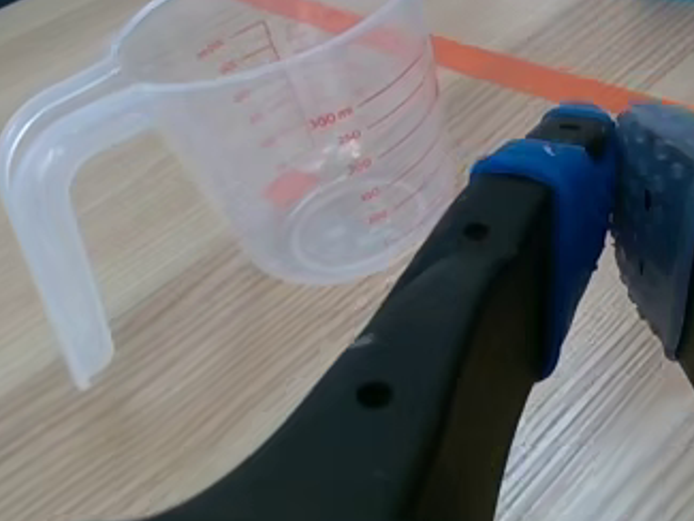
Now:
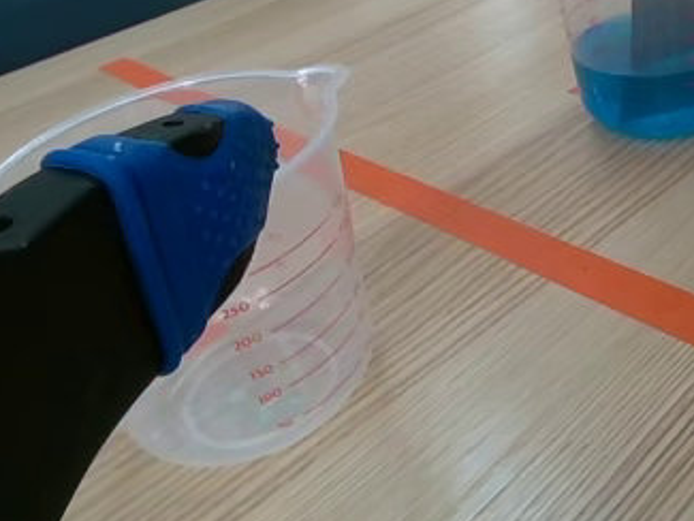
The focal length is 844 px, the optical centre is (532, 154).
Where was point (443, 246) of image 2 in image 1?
[506, 99]
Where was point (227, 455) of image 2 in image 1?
[341, 274]
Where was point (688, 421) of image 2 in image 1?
out of view
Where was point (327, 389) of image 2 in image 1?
[424, 214]
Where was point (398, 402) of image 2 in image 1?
hidden
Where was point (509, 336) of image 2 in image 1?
hidden
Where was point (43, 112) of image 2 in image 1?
[105, 12]
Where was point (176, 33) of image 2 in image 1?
out of view
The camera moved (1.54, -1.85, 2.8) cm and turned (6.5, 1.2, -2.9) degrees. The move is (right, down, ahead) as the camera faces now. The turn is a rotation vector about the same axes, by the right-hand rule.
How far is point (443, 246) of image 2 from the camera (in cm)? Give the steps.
Match in image 1: (506, 99)
Lens distortion: small
Without the rotation = (506, 99) rotated by (-6.5, -1.2, 2.9) degrees = (489, 193)
Disparity in y = 193 - 246 = -53 px
Pixels from centre = 193 - 154 = 39 px
Depth = (focal length * move down - pixels from centre * move ahead) / disparity = (844 * (-1.85) - 39 * 2.8) / (-53) = (-1561.4 - 109.2) / (-53) = -1670.6 / (-53) = 31.5 cm
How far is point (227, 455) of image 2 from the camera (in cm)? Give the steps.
Match in image 1: (341, 274)
Lens distortion: small
Without the rotation = (341, 274) rotated by (-6.5, -1.2, 2.9) degrees = (309, 364)
Disparity in y = 364 - 455 = -91 px
Pixels from centre = 364 - 154 = 210 px
Depth = (focal length * move down - pixels from centre * move ahead) / disparity = (844 * (-1.85) - 210 * 2.8) / (-91) = (-1561.4 - 588) / (-91) = -2149.4 / (-91) = 23.6 cm
